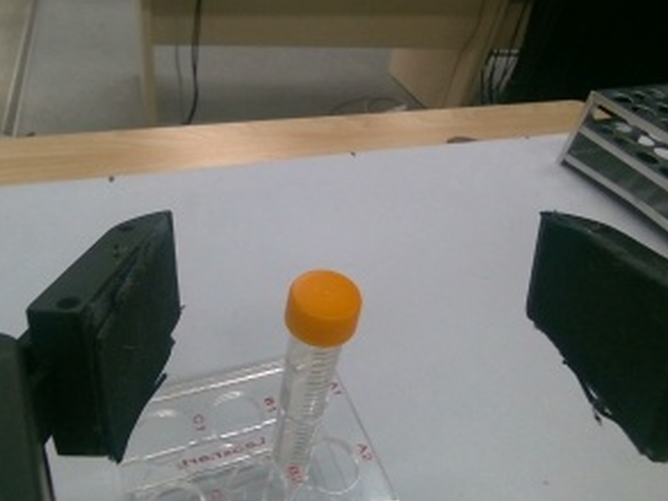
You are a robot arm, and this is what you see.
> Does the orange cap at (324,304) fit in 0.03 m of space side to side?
Yes
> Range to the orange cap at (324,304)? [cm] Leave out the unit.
14
